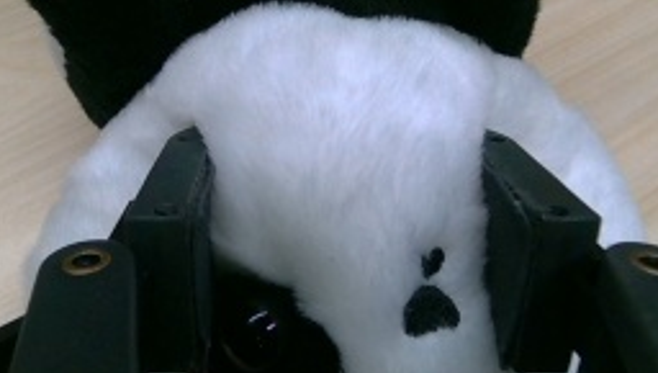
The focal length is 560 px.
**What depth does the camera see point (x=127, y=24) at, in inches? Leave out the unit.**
4.6

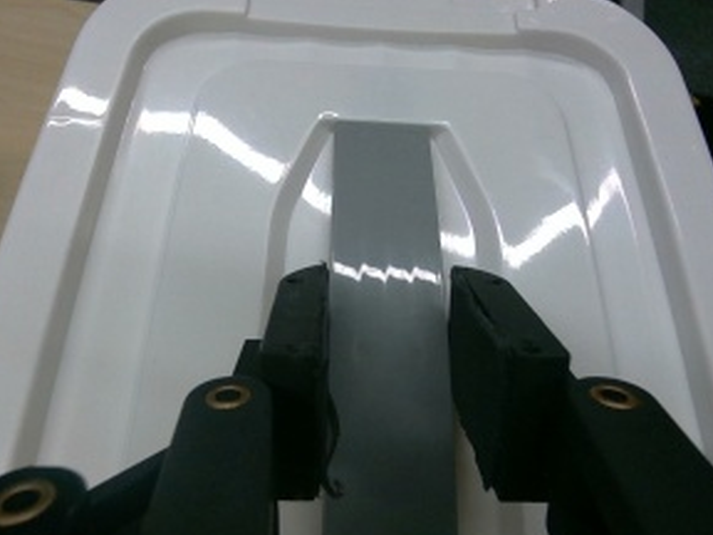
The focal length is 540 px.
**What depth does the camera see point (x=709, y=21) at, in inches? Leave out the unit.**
65.5

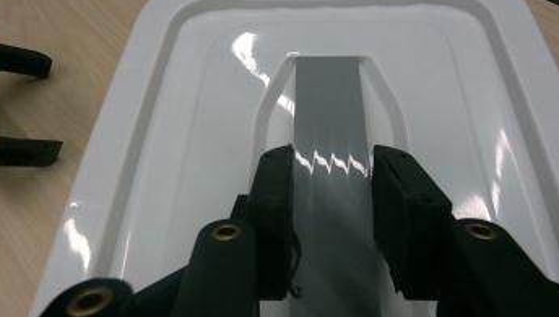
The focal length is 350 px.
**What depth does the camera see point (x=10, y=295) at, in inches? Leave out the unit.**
9.7

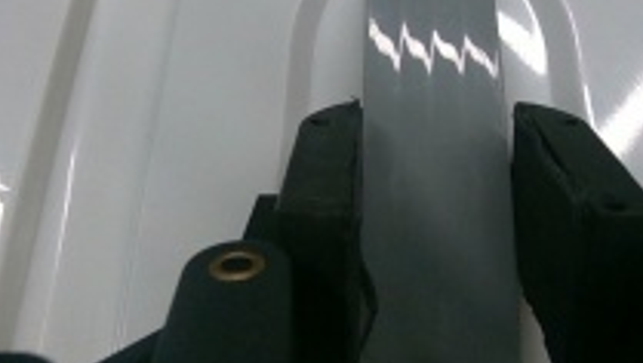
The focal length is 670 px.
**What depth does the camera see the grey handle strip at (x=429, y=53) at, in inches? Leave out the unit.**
4.9

